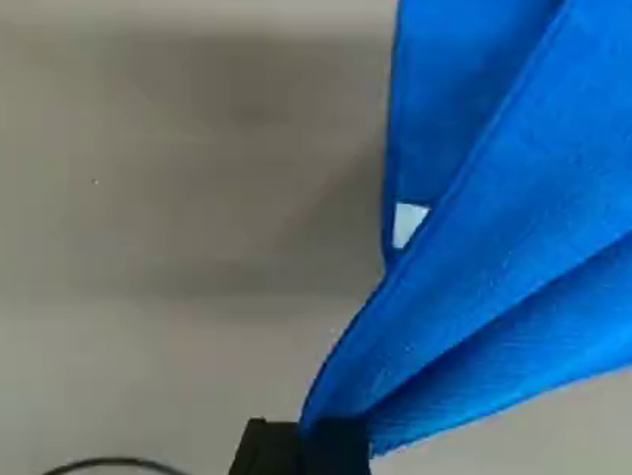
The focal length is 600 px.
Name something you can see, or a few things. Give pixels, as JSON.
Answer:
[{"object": "tag", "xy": [411, 221]}]

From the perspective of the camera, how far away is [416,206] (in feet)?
0.857

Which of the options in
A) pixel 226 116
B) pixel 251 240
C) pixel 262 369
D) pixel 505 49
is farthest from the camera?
pixel 262 369

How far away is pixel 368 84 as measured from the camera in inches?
9.61

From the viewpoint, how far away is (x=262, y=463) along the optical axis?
0.122 m

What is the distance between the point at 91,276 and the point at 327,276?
0.113m

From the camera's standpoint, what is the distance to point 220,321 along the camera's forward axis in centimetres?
30.0

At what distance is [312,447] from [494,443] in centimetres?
23.7

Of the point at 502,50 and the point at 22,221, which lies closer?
the point at 502,50

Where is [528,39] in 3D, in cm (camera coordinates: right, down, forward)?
(8.2, -7.6, 23.1)

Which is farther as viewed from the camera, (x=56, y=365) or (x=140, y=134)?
(x=56, y=365)

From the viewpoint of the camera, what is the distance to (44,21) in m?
0.240

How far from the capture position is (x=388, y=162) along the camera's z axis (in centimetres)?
25.5

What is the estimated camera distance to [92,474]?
354 mm

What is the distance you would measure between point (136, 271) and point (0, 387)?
0.365ft

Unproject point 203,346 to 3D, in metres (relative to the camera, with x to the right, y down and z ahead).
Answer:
(-0.057, 0.056, 0.308)

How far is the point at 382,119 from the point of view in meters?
0.250

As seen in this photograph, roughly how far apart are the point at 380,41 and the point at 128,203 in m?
0.130
